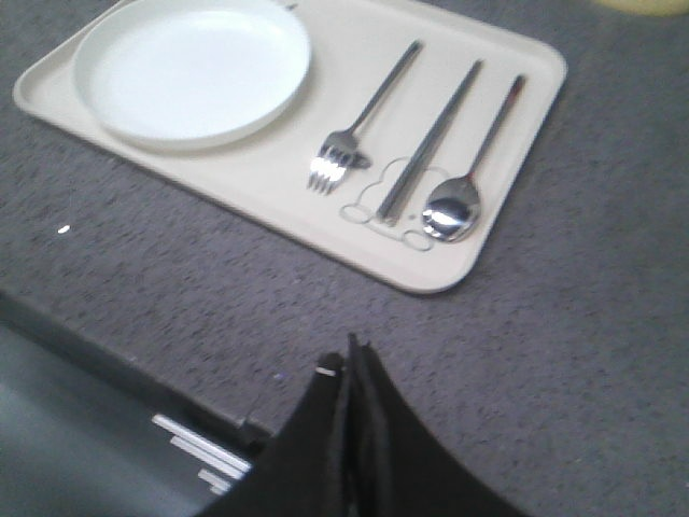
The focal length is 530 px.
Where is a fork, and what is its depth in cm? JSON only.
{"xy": [338, 155], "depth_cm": 39.4}
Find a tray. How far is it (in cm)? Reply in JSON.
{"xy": [254, 175], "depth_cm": 38.2}
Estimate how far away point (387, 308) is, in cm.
32.7
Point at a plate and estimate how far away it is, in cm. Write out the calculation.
Pixel: (176, 74)
Endpoints: (73, 74), (305, 74)
Size in pixels = 305 - 73 = 232 px
Real size ≈ 18.2 cm
Distance = focal length · real size / size in pixels = 530 · 18.2 / 232 = 41.6 cm
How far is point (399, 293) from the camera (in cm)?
33.3
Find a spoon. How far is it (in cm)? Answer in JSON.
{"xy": [450, 214], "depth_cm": 36.1}
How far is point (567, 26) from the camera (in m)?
0.494
